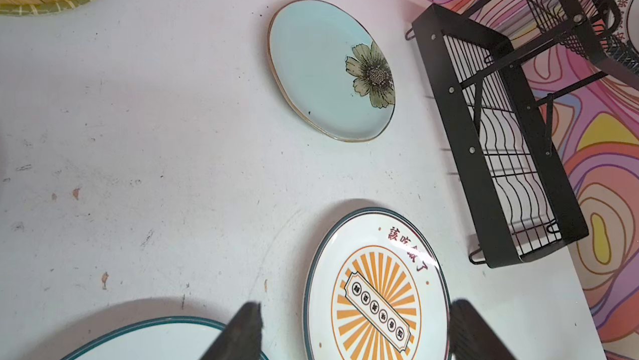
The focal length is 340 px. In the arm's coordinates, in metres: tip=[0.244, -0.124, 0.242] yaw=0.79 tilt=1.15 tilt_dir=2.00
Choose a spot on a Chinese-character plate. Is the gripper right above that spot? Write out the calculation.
Chinese-character plate: at (375, 299)
Going straight down, the gripper lands at: (172, 339)
Offset right in the image ≈ 0.197 m
Offset up in the image ≈ 0.038 m
Image right, in the arm's axes = (cos(yaw), sin(yaw)) = (cos(0.79), sin(0.79)) = (0.704, 0.710)
Image up, in the arm's axes = (-sin(yaw), cos(yaw)) = (-0.710, 0.704)
Move = offset right × image right + offset up × image up = 0.197 × (0.704, 0.710) + 0.038 × (-0.710, 0.704) = (0.112, 0.167) m
Target = tip + move = (0.244, -0.124) + (0.112, 0.167) = (0.356, 0.043) m
Distance to move = √(0.112² + 0.167²) = 0.201 m
Lined up (within 0.02 m)? 0.201 ≥ 0.02, so no
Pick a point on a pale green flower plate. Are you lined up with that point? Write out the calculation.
Pale green flower plate: at (328, 62)
Going straight down, the gripper lands at: (172, 339)
Offset right in the image ≈ 0.120 m
Offset up in the image ≈ 0.311 m
Image right, in the arm's axes = (cos(yaw), sin(yaw)) = (cos(0.79), sin(0.79)) = (0.704, 0.710)
Image up, in the arm's axes = (-sin(yaw), cos(yaw)) = (-0.710, 0.704)
Move = offset right × image right + offset up × image up = 0.120 × (0.704, 0.710) + 0.311 × (-0.710, 0.704) = (-0.136, 0.304) m
Target = tip + move = (0.244, -0.124) + (-0.136, 0.304) = (0.108, 0.180) m
Distance to move = √((-0.136)² + 0.304²) = 0.333 m
Lined up (within 0.02 m)? 0.333 ≥ 0.02, so no
